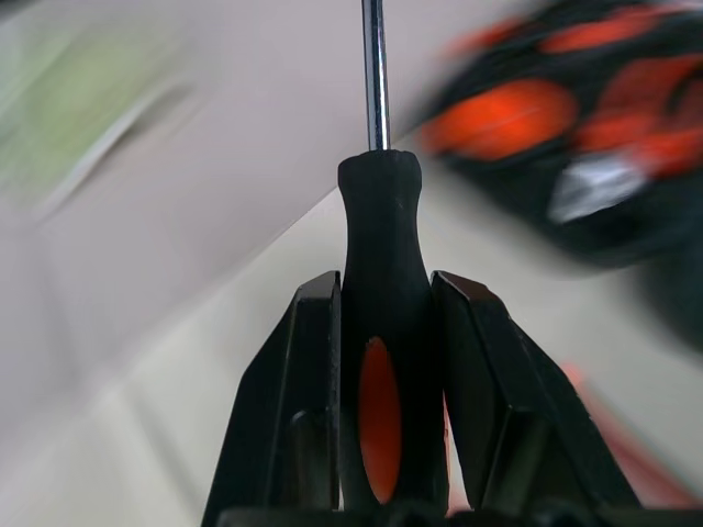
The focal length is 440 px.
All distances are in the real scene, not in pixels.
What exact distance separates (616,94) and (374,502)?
0.887 feet

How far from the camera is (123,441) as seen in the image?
0.213 m

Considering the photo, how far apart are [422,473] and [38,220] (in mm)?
302

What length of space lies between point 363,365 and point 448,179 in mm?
197

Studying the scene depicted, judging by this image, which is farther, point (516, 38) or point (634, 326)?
point (516, 38)

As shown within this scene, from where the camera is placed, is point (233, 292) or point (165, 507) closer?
point (165, 507)

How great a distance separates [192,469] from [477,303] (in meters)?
0.182

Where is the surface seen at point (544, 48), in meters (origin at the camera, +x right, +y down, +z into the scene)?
(0.127, -0.142, 0.274)

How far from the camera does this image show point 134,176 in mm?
297

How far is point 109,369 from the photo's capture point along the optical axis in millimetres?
234

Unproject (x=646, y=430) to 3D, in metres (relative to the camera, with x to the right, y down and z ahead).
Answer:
(0.127, 0.070, 0.179)

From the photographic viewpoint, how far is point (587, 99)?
24.9 cm

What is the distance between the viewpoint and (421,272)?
0.302 feet

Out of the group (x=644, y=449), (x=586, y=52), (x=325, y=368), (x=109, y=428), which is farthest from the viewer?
(x=586, y=52)

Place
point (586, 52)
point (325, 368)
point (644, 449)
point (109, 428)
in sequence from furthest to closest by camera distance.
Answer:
point (586, 52) → point (109, 428) → point (644, 449) → point (325, 368)

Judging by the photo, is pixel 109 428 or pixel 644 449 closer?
pixel 644 449

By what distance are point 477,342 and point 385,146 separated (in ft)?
0.203

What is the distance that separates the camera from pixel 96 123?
29.7cm

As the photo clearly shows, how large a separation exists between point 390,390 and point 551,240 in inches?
6.87

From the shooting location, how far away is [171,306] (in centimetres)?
24.8

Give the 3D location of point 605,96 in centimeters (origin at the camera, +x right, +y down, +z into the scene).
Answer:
(15.2, -10.1, 24.9)

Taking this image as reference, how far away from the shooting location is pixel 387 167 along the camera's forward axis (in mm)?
100

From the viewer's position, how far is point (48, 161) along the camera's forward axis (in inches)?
11.34
